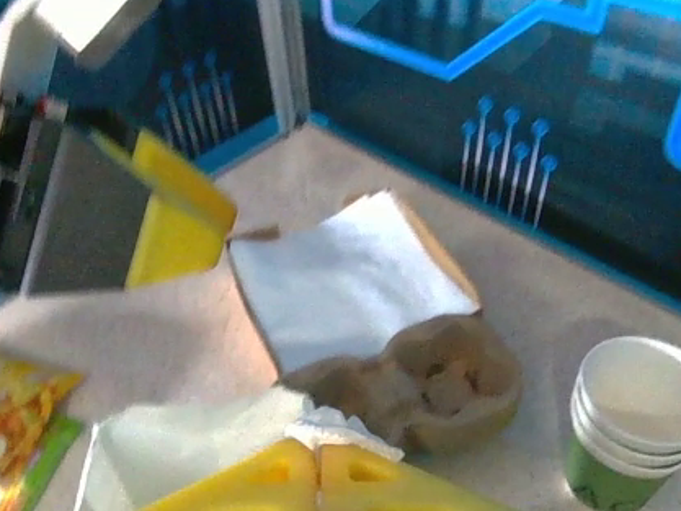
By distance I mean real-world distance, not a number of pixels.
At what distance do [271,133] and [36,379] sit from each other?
536mm

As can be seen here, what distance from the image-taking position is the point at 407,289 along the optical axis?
67.5cm

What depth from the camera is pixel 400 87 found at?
83.5cm

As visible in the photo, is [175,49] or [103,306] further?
[175,49]

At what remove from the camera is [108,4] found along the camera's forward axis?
0.235m

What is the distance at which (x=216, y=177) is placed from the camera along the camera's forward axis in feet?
2.925

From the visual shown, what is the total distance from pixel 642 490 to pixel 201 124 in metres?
0.713

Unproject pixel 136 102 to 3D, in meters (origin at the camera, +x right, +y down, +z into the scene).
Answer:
(-0.270, -0.203, 0.826)

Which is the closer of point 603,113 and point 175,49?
point 603,113

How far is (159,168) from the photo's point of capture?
29.5 centimetres

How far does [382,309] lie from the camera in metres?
0.653

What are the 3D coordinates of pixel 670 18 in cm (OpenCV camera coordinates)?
(28.3, -20.4, 55.2)

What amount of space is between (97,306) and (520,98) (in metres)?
0.533

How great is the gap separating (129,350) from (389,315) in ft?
0.920

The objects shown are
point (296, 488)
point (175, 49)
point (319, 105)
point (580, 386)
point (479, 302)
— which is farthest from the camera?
point (319, 105)

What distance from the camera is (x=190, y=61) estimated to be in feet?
2.812

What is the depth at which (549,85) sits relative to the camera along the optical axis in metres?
0.672

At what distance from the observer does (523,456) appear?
57.0 cm

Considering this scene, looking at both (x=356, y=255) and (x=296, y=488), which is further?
(x=356, y=255)

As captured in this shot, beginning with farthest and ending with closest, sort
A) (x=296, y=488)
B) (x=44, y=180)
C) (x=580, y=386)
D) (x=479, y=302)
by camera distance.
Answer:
1. (x=479, y=302)
2. (x=580, y=386)
3. (x=44, y=180)
4. (x=296, y=488)

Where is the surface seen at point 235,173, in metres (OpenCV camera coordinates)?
(-0.148, -0.115, 0.895)

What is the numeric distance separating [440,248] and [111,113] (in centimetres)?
45.0

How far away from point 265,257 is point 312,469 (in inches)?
25.00
